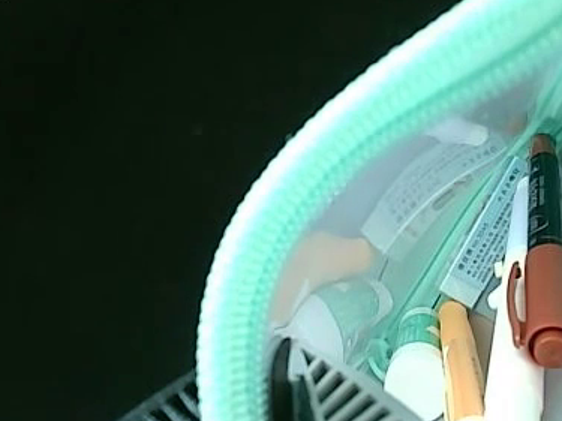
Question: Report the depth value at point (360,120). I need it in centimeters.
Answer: Point (360,120) sits about 10.0 cm away.

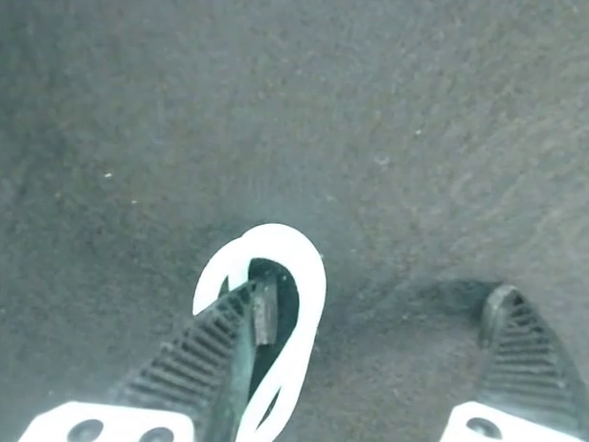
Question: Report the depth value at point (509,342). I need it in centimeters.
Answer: Point (509,342) sits about 9.7 cm away.

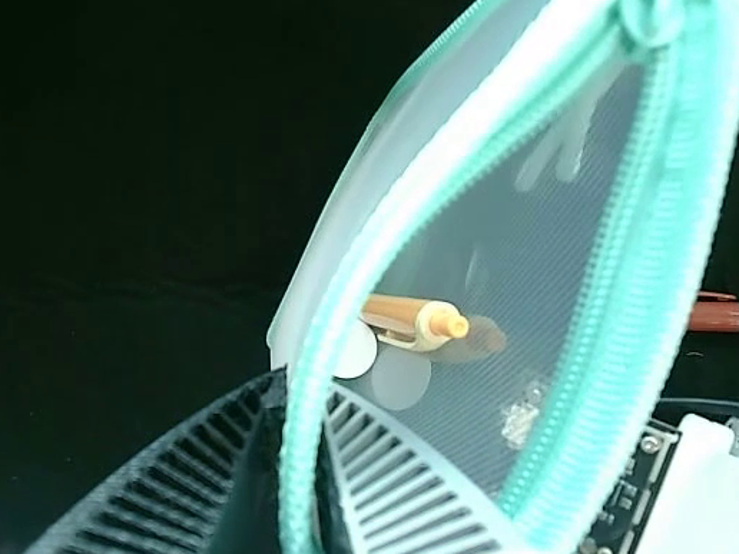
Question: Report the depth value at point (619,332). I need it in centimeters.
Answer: Point (619,332) sits about 11.4 cm away.

